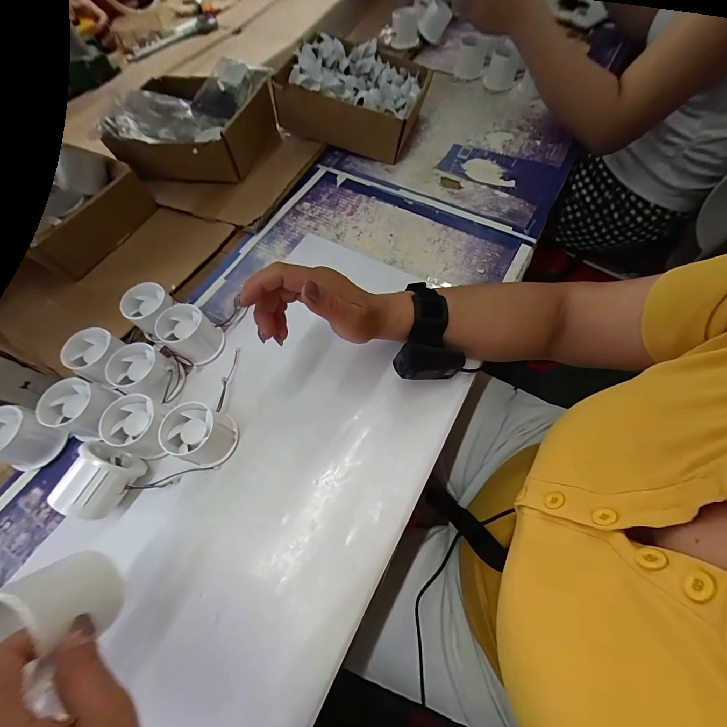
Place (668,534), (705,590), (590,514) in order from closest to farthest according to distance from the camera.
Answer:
(705,590) < (668,534) < (590,514)

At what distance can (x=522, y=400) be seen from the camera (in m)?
0.483

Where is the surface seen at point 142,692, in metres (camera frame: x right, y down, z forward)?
(-0.164, 0.244, 0.233)

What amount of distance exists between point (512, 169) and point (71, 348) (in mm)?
664

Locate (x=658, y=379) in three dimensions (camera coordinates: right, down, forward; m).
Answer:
(0.201, 0.011, 0.215)

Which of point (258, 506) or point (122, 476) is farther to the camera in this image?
point (258, 506)

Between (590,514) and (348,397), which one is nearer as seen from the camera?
(590,514)

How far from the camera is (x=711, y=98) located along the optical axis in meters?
0.475

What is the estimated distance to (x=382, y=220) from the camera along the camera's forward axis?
1.523 feet

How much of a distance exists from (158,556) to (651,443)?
399 millimetres

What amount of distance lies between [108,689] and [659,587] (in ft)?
0.930

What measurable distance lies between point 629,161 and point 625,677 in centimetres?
71.5

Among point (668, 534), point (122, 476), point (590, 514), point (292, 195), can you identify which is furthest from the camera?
point (292, 195)

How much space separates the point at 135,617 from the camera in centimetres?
25.9

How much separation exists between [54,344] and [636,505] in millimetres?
605

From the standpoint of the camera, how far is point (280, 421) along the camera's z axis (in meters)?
0.360

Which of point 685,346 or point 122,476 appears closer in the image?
point 685,346

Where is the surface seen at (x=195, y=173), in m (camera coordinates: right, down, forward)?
(-0.258, -0.292, 0.485)

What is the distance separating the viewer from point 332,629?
0.887ft

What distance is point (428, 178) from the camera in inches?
19.99

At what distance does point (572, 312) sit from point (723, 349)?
0.416 feet

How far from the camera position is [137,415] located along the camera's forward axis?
12.29 inches

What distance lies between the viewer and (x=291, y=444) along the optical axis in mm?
357
